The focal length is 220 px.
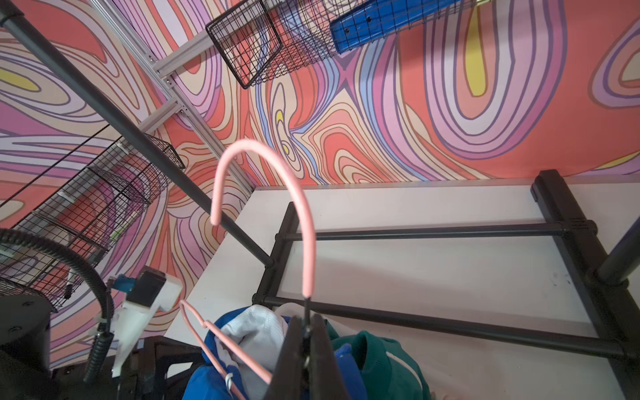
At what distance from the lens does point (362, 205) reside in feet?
1.978

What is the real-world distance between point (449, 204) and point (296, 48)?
0.458 metres

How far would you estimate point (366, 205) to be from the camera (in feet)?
1.959

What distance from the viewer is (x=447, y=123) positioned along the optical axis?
47.2cm

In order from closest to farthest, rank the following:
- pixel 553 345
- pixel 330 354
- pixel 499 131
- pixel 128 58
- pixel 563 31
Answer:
1. pixel 330 354
2. pixel 553 345
3. pixel 563 31
4. pixel 499 131
5. pixel 128 58

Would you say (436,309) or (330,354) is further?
(436,309)

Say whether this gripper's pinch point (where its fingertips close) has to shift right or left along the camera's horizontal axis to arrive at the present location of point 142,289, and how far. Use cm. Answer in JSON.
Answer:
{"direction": "left", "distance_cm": 18.1}

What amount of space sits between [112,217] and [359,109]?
66.0cm

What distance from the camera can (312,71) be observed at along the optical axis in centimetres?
50.6

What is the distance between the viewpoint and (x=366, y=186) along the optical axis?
25.63 inches

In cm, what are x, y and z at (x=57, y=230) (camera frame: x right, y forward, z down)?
(-54.2, 48.2, 6.2)

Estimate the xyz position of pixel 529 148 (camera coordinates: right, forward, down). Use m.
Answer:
(0.431, 0.438, -0.093)

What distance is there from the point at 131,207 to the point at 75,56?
1.141 ft

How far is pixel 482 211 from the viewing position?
0.455 m

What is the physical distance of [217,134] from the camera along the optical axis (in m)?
0.783

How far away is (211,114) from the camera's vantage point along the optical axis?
72.6 cm

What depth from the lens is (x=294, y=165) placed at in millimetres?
751

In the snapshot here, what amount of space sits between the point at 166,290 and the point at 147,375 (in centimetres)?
7.5

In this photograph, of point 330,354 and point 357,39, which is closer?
point 330,354

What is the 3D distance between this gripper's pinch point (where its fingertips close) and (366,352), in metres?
0.205

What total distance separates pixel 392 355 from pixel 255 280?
423 mm

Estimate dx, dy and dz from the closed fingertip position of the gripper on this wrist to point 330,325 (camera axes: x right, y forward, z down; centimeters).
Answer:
(3.1, 23.4, 12.2)

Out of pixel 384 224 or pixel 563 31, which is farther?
pixel 384 224

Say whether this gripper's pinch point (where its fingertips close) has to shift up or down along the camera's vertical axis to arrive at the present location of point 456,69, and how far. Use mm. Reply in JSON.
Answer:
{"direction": "up", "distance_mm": 268}

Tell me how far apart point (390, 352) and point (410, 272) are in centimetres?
21.5

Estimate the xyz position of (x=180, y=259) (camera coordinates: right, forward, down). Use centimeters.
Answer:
(-41.5, 72.4, 18.0)

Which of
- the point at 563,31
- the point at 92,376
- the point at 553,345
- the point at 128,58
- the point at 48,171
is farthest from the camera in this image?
the point at 128,58
